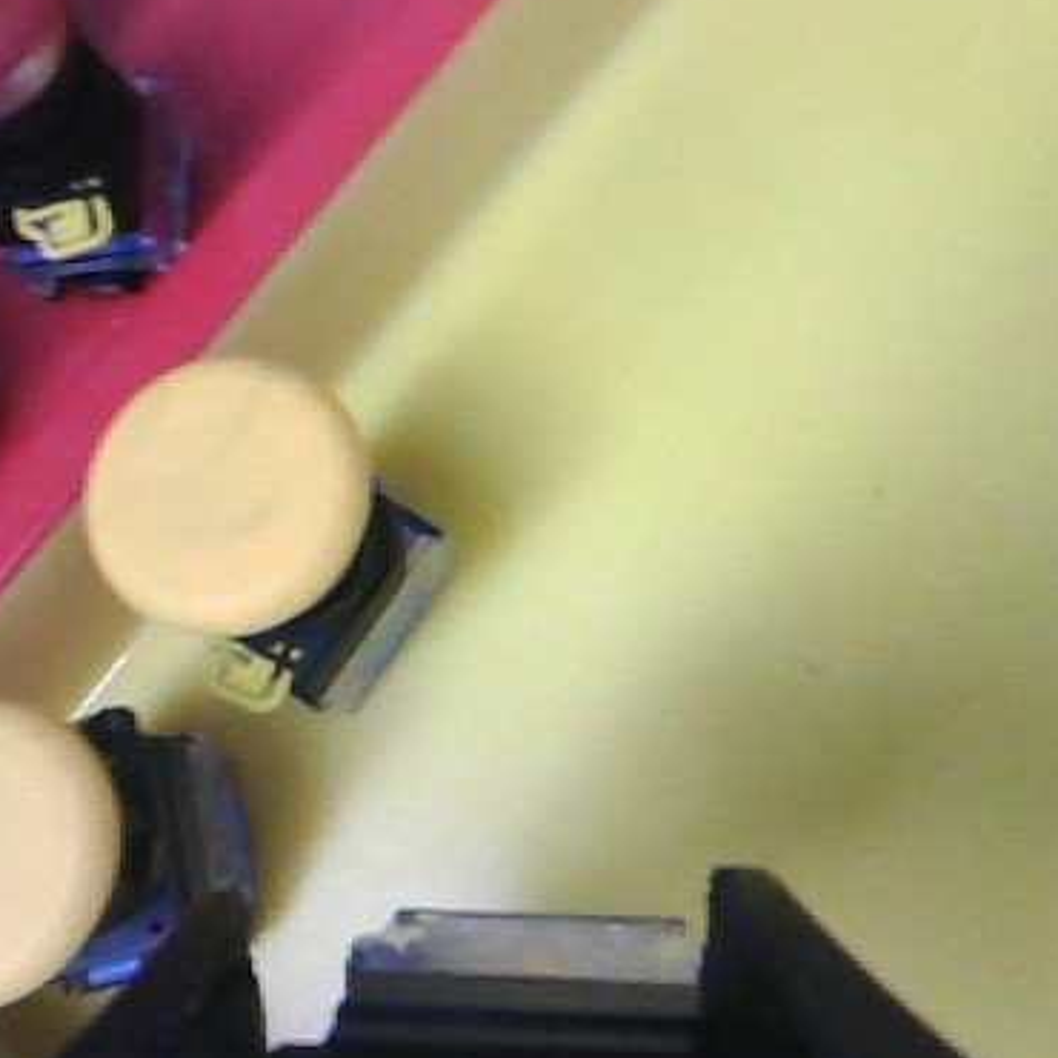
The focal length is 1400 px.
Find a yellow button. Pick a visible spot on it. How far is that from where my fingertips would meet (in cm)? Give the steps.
Where the fingertips would meet: at (504, 993), depth ≈ 11.7 cm
Yellow button: at (227, 504), depth ≈ 18.8 cm
Ahead = object depth − fingertip depth = 18.8 − 11.7 = 7.1 cm
Right of the fingertips ≈ -3.5 cm
Down from the fingertips ≈ -4.6 cm
Straight-line distance = √(ahead² + right² + down²) = √(7.1² + (-3.5)² + (-4.6)²) = 9.2 cm
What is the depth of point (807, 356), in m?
0.26
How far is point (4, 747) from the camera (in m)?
0.18
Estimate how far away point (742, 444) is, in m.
0.26
